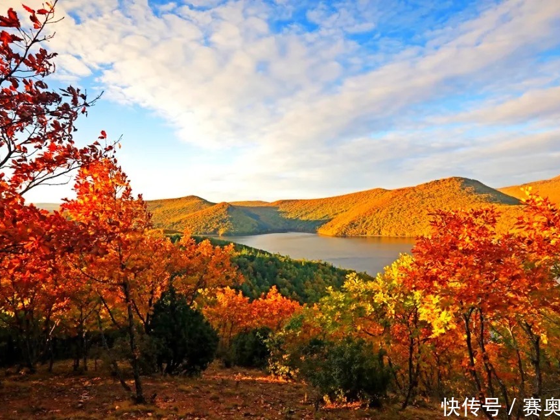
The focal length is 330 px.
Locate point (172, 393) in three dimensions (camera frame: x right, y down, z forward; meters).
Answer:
(-4.25, 7.20, 12.95)

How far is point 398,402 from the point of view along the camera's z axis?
14.3m

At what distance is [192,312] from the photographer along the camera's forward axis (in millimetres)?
17801

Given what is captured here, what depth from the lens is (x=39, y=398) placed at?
11.7 metres

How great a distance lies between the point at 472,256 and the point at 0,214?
10334 mm

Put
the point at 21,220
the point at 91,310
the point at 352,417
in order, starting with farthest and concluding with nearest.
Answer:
1. the point at 91,310
2. the point at 352,417
3. the point at 21,220

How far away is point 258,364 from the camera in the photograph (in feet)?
87.0

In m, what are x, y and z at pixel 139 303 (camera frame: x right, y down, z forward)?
(-7.32, 4.83, 17.08)

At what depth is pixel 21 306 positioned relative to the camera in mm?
15862

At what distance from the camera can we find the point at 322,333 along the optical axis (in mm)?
20974

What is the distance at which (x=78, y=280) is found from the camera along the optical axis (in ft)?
42.5

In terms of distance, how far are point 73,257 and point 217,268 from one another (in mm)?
15499

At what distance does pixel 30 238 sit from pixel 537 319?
39.9 feet

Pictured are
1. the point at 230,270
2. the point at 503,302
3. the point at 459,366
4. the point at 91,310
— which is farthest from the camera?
the point at 230,270

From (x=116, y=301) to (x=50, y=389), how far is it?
4.22 metres

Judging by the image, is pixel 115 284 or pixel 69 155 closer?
pixel 69 155

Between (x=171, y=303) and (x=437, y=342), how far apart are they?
12940 mm

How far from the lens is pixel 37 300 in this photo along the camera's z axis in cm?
1487

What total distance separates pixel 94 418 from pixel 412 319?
1150 centimetres

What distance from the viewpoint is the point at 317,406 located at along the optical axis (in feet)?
39.9

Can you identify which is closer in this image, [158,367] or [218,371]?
[158,367]

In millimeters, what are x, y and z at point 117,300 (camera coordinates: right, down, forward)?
(-7888, 4392, 15981)
